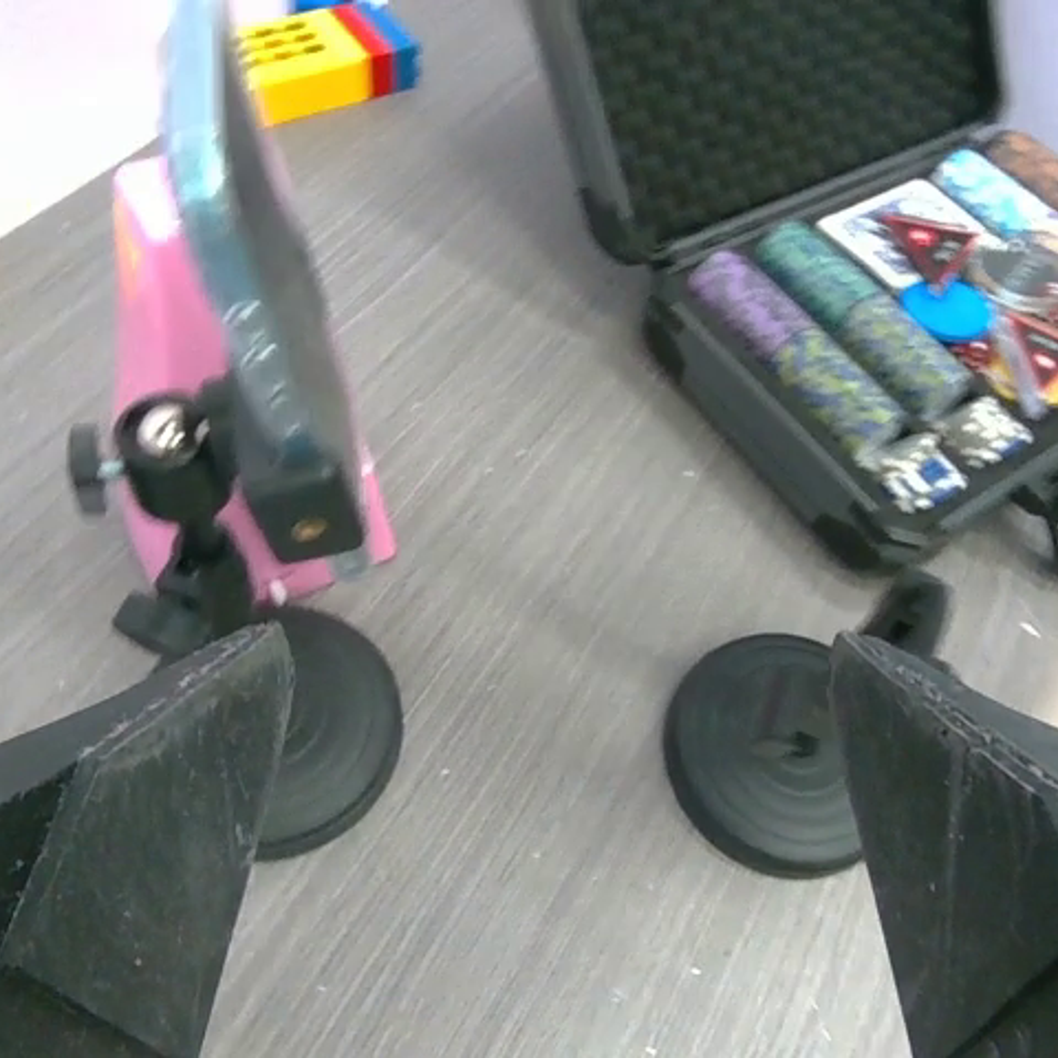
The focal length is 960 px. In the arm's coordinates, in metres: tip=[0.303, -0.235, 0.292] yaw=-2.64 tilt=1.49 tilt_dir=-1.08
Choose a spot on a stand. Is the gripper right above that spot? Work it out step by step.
Stand: pixel (173, 463)
Going straight down, the gripper lands at: (501, 983)
Gap right in the picture ≈ -0.093 m
Gap up in the picture ≈ 0.085 m
Picture right, in the arm's axes = (cos(yaw), sin(yaw)) = (cos(-2.64), sin(-2.64)) = (-0.877, -0.481)
Picture up, in the arm's axes = (-sin(yaw), cos(yaw)) = (0.481, -0.877)
Move = gap right × picture right + gap up × picture up = -0.093 × (-0.877, -0.481) + 0.085 × (0.481, -0.877) = (0.122, -0.030) m
Target = tip + move = (0.303, -0.235) + (0.122, -0.030) = (0.425, -0.265) m
Distance to move = √(0.122² + (-0.030)²) = 0.126 m
Lined up (within 0.02 m)? 0.126 ≥ 0.02, so no
